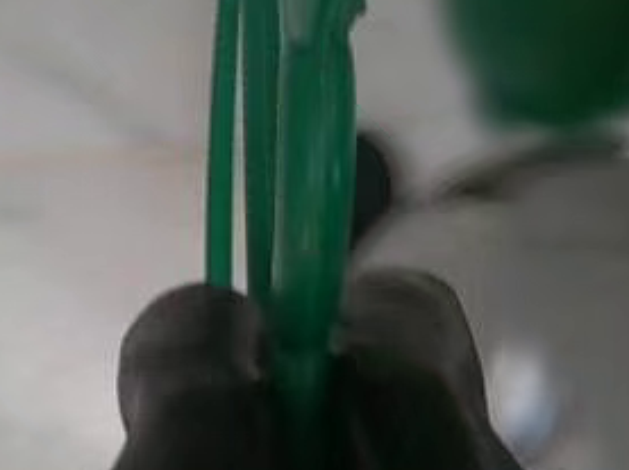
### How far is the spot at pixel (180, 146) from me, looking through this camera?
602 mm.

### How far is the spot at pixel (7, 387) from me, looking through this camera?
615 mm.

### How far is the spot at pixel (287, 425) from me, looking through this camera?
72 mm.

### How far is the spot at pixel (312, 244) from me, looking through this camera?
79 mm.

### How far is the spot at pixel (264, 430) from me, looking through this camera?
68 mm.

